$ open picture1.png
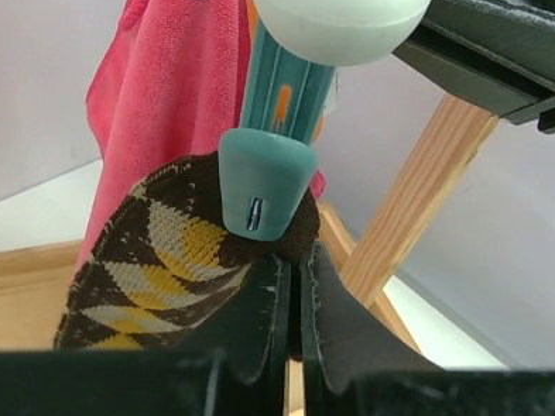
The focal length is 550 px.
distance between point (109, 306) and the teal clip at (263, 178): 3.1 in.
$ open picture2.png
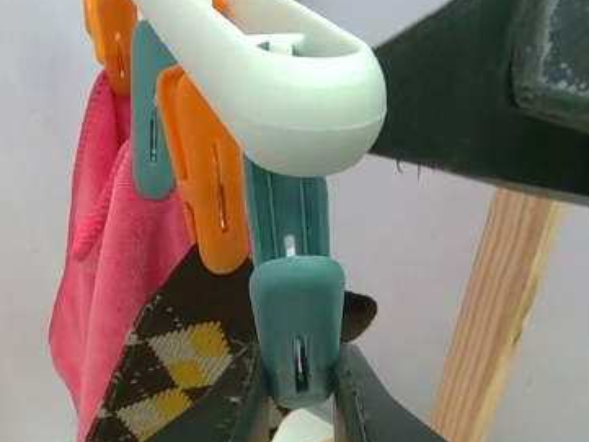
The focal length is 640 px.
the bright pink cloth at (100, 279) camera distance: 9.4 in.
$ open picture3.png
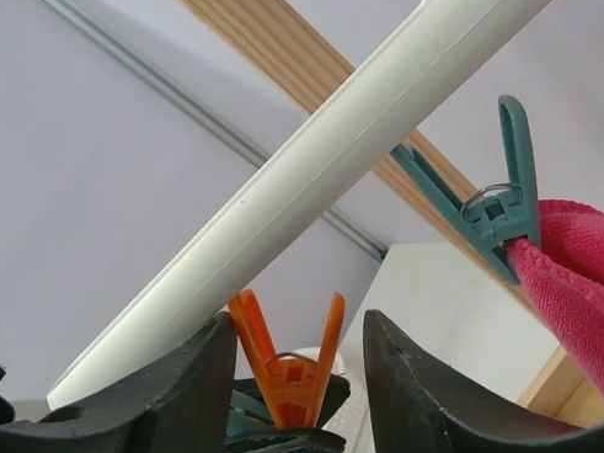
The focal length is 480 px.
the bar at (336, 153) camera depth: 4.6 in.
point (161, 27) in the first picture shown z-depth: 8.4 in.
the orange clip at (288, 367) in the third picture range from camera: 6.0 in.
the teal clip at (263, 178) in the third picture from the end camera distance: 4.8 in.
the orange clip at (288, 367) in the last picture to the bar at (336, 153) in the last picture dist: 2.9 in.
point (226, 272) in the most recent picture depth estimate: 4.9 in.
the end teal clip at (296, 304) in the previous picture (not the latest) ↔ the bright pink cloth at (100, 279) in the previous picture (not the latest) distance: 5.5 in.
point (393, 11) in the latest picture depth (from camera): 19.4 in.
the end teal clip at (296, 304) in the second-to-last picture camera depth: 4.7 in.
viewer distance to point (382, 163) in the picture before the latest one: 27.3 in.
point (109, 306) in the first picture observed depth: 6.7 in.
